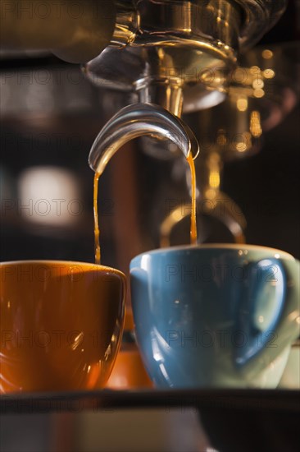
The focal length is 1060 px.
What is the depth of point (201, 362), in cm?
43.8
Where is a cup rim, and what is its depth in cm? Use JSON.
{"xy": [217, 246], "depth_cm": 43.9}
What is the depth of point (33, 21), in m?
0.411
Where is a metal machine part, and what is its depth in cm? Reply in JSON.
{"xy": [138, 128], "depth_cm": 45.9}
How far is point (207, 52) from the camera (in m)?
0.472
